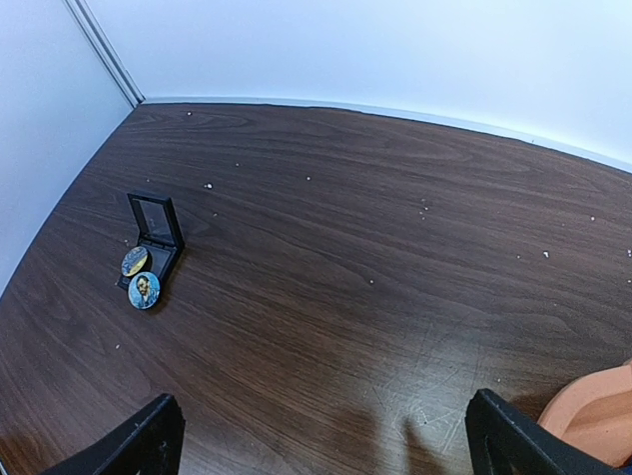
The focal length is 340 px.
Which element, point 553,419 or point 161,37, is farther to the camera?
point 161,37

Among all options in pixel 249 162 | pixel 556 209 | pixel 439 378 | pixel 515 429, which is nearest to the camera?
pixel 515 429

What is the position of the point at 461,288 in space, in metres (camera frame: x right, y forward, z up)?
(0.135, 0.291, -0.047)

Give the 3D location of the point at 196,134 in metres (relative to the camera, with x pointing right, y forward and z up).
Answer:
(-0.196, 0.514, 0.168)

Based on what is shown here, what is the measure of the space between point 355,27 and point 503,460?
1.462 feet

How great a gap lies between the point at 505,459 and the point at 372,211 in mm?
301

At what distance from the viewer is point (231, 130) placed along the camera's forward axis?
496 millimetres

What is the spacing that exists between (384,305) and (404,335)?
0.112ft

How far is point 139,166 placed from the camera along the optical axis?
50.9 centimetres

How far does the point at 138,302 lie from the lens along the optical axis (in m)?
0.34

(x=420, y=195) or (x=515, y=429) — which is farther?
(x=420, y=195)

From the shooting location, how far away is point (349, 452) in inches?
9.37

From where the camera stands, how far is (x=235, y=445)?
0.26 meters

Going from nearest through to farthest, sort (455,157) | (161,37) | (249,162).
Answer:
1. (455,157)
2. (249,162)
3. (161,37)

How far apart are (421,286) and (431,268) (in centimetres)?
2.1

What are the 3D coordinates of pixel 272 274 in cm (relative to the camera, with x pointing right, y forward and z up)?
(-4.5, 34.4, -3.8)

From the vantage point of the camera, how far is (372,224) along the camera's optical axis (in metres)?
0.35

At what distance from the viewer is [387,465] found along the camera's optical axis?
0.23 meters

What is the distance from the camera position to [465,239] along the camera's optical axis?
1.039 ft

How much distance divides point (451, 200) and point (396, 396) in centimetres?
20.9

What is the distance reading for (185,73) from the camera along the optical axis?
1.851ft

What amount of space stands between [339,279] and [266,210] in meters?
0.13

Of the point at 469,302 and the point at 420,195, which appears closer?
the point at 469,302
